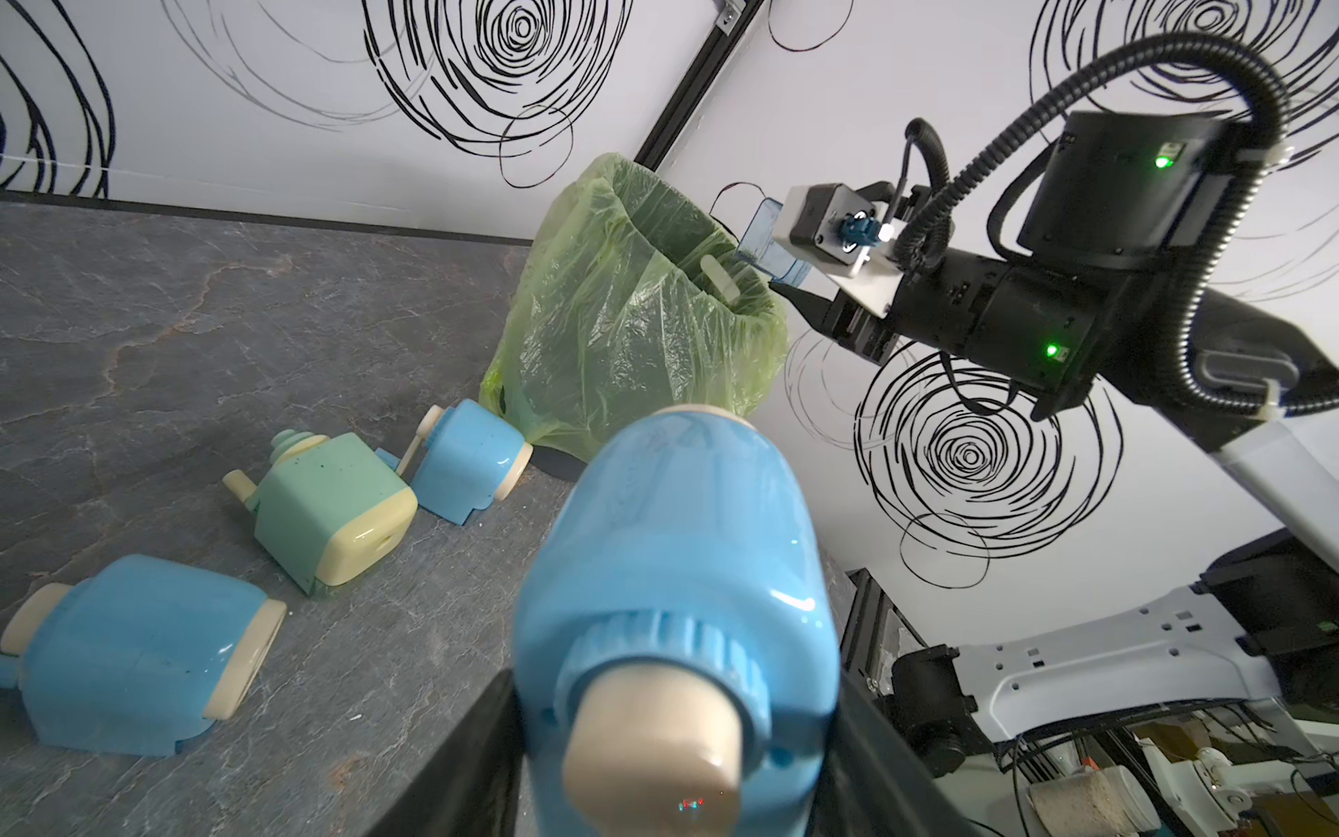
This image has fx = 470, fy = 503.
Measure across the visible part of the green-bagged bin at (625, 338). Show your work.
True size ≈ 21.4 cm
Opposite edges: (523, 272), (764, 396)
Size in the image = √((764 - 523)² + (396 - 272)²) = 271 px
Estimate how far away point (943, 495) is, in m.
0.704
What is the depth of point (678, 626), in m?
0.068
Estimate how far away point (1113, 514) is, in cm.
60.9
